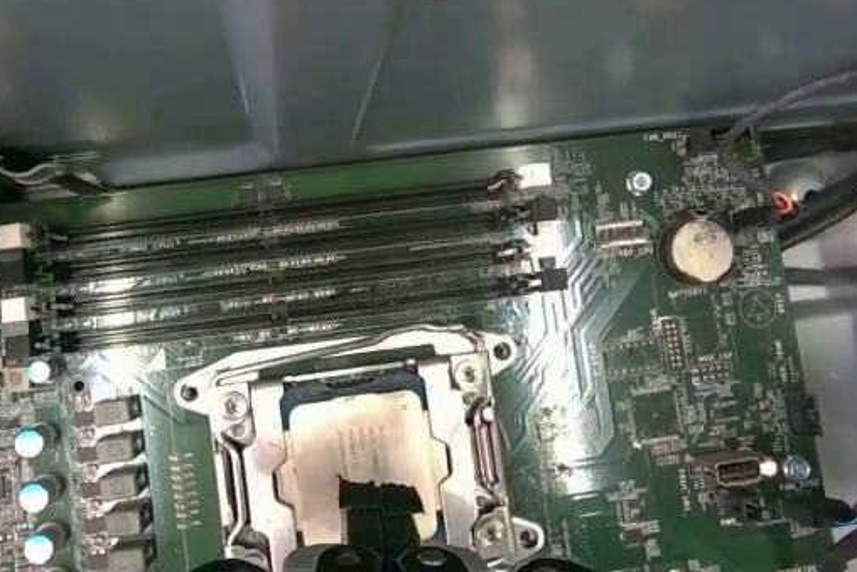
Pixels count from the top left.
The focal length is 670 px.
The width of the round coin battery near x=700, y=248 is 2 cm.
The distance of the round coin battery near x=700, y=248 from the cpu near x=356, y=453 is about 12 cm.
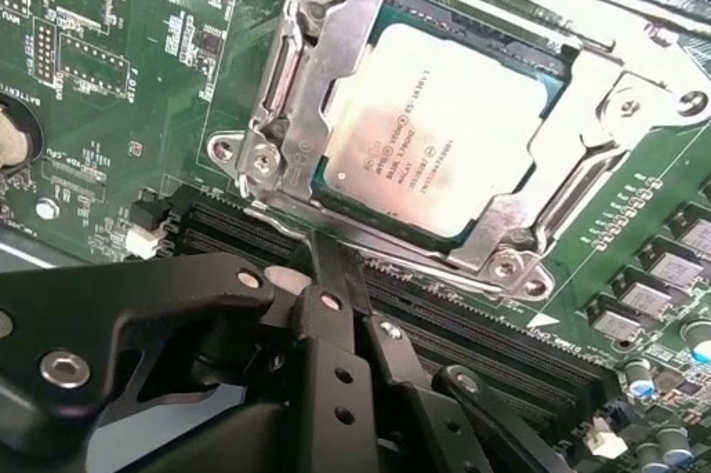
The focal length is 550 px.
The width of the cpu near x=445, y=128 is 5 cm.
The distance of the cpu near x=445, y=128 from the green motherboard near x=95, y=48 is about 9 cm.
